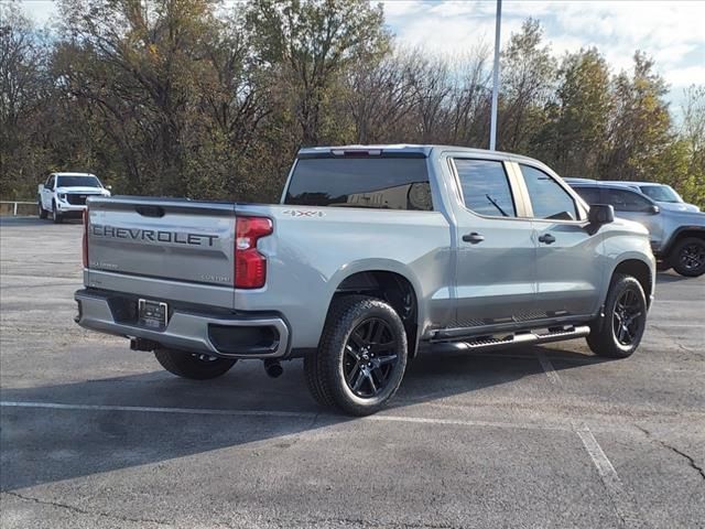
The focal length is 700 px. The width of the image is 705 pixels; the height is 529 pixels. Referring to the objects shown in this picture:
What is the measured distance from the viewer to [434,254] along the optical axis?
17.3 ft

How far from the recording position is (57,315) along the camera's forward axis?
866 cm

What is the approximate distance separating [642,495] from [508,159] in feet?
10.6

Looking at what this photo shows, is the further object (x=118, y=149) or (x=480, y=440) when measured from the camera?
(x=118, y=149)

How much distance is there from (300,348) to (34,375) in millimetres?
2894

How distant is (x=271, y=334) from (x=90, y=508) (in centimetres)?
143

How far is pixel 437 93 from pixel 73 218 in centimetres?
1774

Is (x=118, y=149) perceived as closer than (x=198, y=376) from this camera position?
No

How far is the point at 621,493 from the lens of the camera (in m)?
3.81

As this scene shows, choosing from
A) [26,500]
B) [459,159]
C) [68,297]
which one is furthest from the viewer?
[68,297]

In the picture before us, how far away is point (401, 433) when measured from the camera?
15.5 feet

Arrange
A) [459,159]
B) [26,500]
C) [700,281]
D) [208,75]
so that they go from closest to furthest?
1. [26,500]
2. [459,159]
3. [700,281]
4. [208,75]

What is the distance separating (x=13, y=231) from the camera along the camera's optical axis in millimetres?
22297

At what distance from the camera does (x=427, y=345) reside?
5.48 metres

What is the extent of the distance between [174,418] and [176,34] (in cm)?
3023

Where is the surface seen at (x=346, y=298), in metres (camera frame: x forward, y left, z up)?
(4.94, 0.04, -0.24)

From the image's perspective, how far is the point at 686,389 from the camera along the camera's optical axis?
19.5 feet

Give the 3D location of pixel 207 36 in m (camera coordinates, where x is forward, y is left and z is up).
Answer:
(32.62, 6.78, 10.65)

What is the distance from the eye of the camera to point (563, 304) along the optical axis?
6359 millimetres

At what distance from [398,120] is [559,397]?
1133 inches

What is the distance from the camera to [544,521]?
3486mm

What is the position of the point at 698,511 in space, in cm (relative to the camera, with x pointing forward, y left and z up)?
(361, -179, -128)

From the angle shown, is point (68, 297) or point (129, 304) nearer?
point (129, 304)
